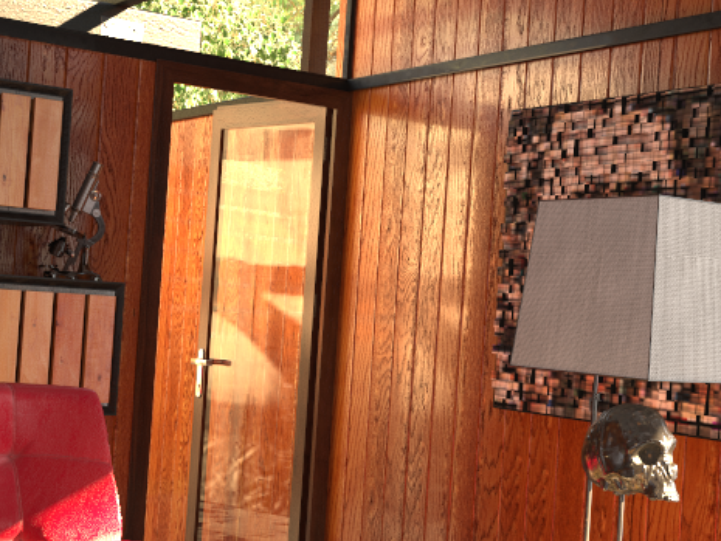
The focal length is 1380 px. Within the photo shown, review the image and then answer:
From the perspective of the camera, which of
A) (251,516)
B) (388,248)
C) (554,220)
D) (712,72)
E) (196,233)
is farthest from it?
(196,233)

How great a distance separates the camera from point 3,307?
3.84m

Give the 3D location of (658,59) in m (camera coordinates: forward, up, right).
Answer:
(3.60, 0.56, 0.78)

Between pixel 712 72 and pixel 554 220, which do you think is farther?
pixel 712 72

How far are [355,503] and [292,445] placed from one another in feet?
1.22

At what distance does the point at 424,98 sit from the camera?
4472 millimetres

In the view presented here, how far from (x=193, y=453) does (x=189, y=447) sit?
0.41 metres

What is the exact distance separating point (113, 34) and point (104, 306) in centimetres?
93

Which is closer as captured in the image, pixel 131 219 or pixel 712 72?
pixel 712 72

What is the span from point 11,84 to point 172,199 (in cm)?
213

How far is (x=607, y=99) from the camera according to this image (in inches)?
145

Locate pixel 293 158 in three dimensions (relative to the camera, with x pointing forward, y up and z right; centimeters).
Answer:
(498, 40, -24)

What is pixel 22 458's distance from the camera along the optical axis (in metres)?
3.07

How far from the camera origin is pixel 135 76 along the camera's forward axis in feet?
14.4

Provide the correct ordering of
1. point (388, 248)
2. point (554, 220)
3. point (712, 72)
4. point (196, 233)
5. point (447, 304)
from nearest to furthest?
point (554, 220) < point (712, 72) < point (447, 304) < point (388, 248) < point (196, 233)

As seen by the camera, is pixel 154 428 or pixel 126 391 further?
pixel 154 428

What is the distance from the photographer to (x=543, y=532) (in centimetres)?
385

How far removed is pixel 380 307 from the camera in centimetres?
460

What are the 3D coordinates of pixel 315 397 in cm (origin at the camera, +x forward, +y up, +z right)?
(478, -44, -16)

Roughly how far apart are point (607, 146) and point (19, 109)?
1.62 metres

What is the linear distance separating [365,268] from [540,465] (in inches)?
43.5

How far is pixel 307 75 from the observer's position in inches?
187

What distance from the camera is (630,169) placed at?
357 cm
